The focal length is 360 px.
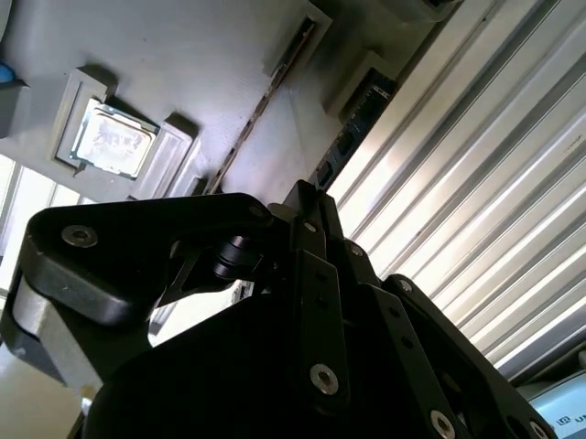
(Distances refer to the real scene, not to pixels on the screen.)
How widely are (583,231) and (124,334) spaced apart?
11.06 inches

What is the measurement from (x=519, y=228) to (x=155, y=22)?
0.25 meters

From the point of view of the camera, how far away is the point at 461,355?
9.2 cm

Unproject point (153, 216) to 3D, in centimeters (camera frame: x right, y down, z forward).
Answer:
(-3.4, -0.1, 8.8)

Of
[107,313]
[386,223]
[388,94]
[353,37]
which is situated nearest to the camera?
[107,313]

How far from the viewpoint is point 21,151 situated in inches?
7.97

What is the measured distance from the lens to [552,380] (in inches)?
11.92

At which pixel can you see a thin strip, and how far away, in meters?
(264,102), 0.191 meters

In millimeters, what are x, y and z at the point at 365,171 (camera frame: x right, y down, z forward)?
(44, -28, 217)

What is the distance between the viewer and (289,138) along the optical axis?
0.20 meters

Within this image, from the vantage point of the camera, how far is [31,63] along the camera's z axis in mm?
181

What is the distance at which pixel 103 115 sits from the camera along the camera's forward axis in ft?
0.60

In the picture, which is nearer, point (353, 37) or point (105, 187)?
point (353, 37)

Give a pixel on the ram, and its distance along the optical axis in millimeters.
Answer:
[359, 118], 148 millimeters

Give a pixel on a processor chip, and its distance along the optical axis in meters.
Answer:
[111,139], 0.190 meters

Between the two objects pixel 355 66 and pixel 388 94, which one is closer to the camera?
pixel 388 94

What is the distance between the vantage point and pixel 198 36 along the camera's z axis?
0.575 feet

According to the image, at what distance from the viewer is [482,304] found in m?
0.27

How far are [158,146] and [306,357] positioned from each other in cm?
16.2

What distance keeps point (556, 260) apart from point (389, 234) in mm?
120
